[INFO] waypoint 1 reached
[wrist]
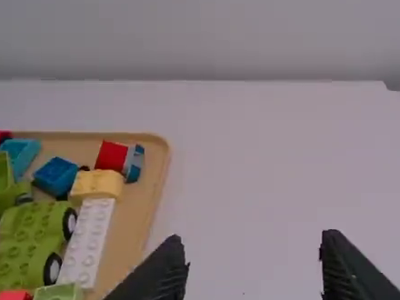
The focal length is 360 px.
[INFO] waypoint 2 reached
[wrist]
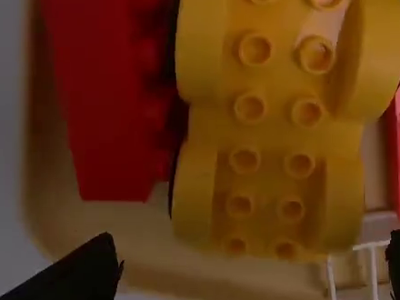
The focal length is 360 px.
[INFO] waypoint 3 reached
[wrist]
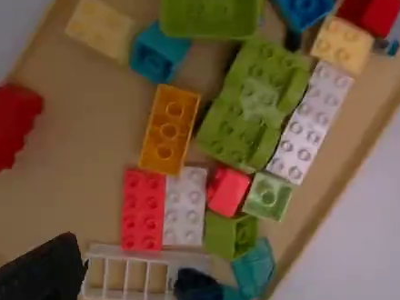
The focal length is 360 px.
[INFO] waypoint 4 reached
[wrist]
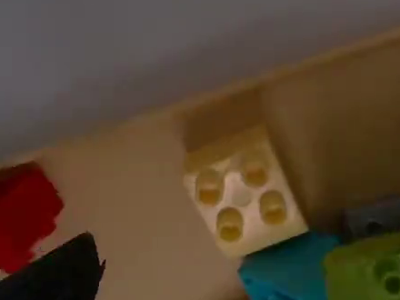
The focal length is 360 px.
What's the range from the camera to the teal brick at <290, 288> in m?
0.125
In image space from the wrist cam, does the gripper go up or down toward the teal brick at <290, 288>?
down
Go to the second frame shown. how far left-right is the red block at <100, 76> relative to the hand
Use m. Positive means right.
-0.038
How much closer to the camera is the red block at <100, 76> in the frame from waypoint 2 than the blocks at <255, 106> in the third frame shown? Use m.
0.176
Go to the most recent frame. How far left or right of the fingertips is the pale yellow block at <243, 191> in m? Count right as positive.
-0.004
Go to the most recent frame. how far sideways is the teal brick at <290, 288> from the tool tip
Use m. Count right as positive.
+0.013
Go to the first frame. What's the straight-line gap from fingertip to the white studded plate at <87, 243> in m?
0.287
